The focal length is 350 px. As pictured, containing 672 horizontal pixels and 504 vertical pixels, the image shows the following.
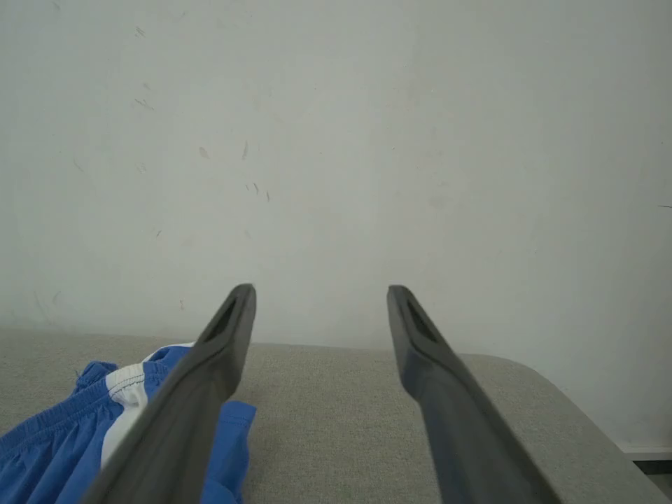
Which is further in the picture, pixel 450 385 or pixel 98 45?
pixel 98 45

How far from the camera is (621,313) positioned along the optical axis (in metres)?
0.61

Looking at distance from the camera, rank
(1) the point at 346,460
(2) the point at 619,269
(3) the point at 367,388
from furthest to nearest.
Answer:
(2) the point at 619,269 > (3) the point at 367,388 > (1) the point at 346,460

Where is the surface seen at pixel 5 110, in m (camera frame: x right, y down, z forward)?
(-0.492, -0.210, 0.474)

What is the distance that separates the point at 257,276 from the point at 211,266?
8.0cm

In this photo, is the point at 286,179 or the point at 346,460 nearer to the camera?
the point at 346,460

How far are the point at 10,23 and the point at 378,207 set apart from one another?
0.58 m

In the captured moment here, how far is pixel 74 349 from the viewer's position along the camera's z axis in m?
0.43

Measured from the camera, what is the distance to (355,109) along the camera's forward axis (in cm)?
48.4

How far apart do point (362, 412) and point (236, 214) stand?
34.3 centimetres

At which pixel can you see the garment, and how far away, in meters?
(59, 448), 0.211 meters

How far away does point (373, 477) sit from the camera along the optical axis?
0.29 m

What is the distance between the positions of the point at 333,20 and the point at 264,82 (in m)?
0.12

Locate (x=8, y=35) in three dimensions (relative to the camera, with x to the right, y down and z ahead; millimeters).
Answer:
(-456, -303, 437)

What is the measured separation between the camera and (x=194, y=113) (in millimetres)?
481

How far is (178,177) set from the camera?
51.5 cm

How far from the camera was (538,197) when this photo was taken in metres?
0.54

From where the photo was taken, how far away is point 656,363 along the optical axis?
2.122 ft
